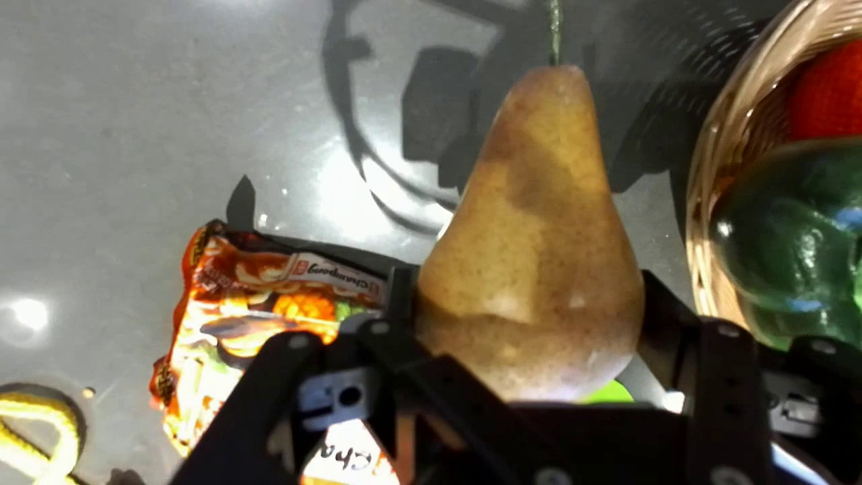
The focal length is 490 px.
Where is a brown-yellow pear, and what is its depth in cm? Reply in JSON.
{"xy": [531, 285], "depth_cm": 13.2}
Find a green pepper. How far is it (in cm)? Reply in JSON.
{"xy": [785, 224], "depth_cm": 14.4}
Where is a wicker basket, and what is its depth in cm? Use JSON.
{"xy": [755, 123], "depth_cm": 21.6}
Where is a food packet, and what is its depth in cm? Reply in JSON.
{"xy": [267, 288], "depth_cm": 22.3}
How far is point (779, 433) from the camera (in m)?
0.116
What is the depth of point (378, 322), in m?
0.121
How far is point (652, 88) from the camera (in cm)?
22.1
